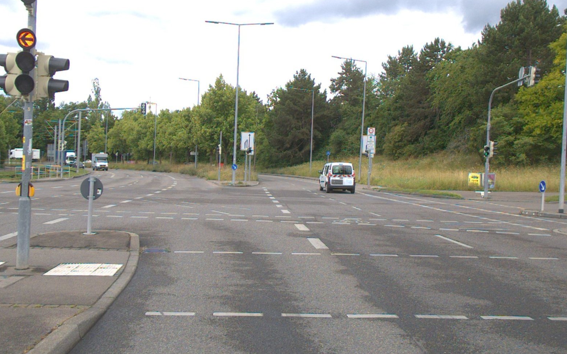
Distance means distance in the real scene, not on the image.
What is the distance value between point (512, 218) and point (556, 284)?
11495 mm

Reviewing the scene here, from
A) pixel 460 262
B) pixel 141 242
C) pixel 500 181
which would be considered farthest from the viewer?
pixel 500 181

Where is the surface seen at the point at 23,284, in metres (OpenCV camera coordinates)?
(-3.11, 1.24, 6.96)

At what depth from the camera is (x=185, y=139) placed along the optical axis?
7883 cm

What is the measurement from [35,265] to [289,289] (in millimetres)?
3750

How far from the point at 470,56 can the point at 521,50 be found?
13.2 m

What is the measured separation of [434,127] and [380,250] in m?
65.2

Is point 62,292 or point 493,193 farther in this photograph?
point 493,193

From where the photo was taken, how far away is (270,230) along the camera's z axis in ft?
44.6

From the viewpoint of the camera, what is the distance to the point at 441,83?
206ft

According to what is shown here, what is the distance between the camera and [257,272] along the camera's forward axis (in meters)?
8.35

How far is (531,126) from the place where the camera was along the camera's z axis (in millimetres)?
48738

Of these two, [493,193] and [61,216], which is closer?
[61,216]

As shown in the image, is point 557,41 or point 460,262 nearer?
point 460,262

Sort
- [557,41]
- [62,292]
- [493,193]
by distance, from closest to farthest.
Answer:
[62,292]
[493,193]
[557,41]

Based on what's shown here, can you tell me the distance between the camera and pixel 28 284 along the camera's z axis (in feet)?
22.9

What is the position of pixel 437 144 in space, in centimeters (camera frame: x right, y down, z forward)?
(1808, -360, 6929)

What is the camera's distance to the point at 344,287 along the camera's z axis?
7.52 metres

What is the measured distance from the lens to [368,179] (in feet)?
175

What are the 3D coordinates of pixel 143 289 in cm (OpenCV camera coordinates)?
(-170, 131, 710)

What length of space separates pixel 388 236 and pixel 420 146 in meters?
58.2

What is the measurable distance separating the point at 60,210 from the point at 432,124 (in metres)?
61.5

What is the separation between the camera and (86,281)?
7231 millimetres
